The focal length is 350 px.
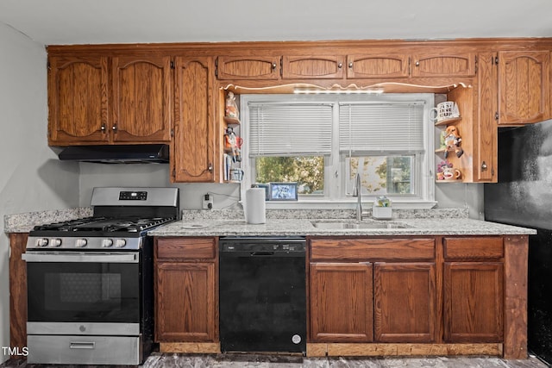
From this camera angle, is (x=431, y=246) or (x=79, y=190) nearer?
(x=431, y=246)

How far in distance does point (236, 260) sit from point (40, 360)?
1.46m

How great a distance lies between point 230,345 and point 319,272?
80cm

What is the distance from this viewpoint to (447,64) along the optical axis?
2.76 m

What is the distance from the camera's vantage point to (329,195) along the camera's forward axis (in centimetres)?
324

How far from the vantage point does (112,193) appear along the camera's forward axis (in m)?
3.15

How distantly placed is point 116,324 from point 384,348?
184 cm

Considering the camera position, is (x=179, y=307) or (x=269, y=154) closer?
(x=179, y=307)

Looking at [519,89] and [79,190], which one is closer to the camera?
[519,89]

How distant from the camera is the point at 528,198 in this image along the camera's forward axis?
248cm

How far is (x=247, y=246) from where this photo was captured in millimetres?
2449

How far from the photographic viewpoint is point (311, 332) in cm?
246

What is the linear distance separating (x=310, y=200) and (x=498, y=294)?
1.59m

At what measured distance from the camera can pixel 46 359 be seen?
2.36m

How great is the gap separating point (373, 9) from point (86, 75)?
7.39 ft

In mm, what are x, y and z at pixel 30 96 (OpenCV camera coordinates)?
(-1864, -662, 2674)

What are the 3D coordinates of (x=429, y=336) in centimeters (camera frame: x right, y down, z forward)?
(106, 106, 243)

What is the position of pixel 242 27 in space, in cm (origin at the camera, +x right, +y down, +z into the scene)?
(-24, -113, 254)

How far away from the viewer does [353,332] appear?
2.45 metres

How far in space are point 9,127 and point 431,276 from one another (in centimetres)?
311

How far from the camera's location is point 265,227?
2.63 meters
